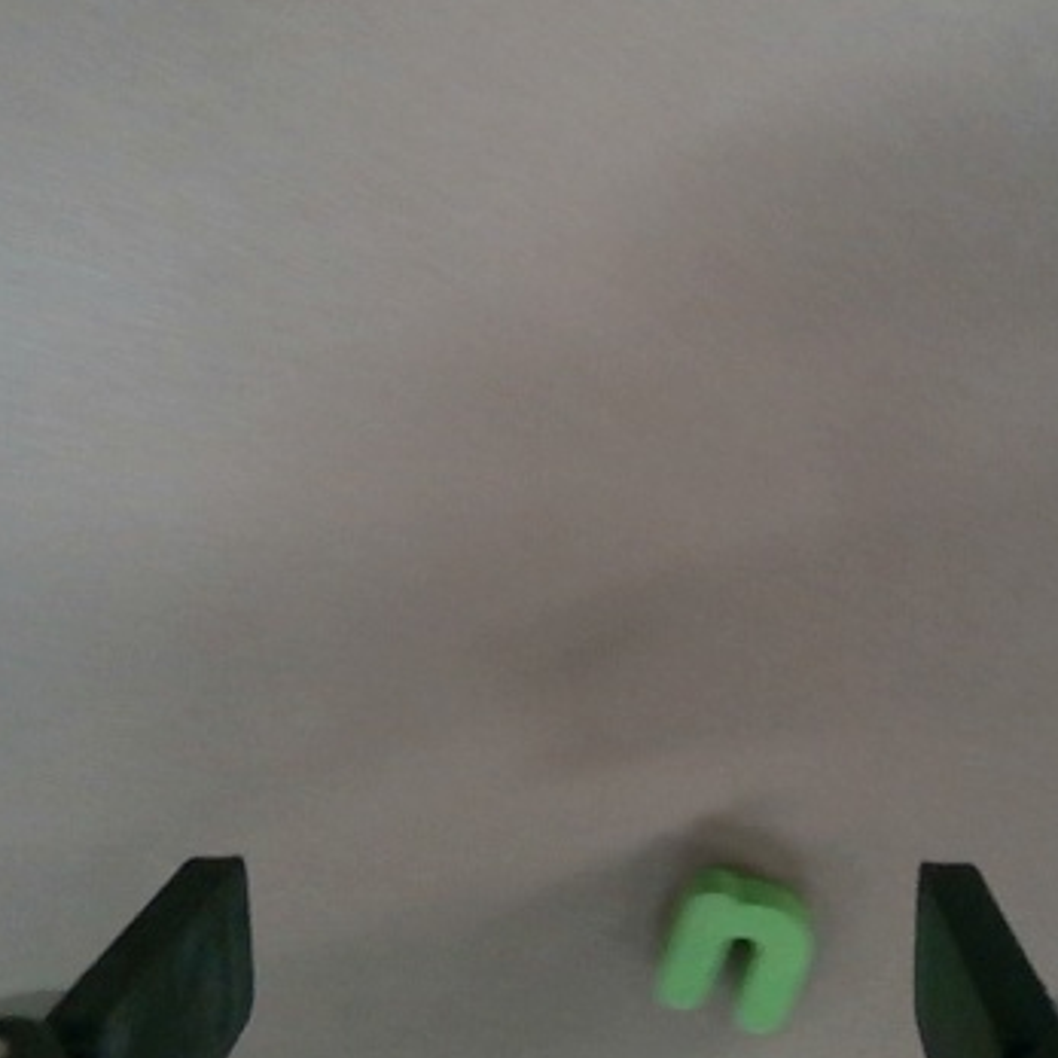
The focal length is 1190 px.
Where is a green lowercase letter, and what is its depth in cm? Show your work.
Location: (739, 910)
Endpoints: (673, 929), (806, 972)
Size in the image = √((806 − 673)² + (972 − 929)²) = 140 px
Real size ≈ 2.5 cm
Depth = focal length × real size ÷ size in the image = 1190 × 2.5 ÷ 140 = 21.2 cm
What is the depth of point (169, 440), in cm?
18.8
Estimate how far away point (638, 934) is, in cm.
20.8
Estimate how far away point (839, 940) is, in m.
0.21
